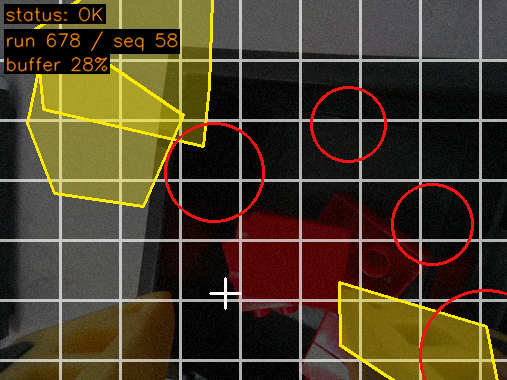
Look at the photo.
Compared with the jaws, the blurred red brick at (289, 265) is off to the right.
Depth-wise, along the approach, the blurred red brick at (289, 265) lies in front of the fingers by 21 millimeters.
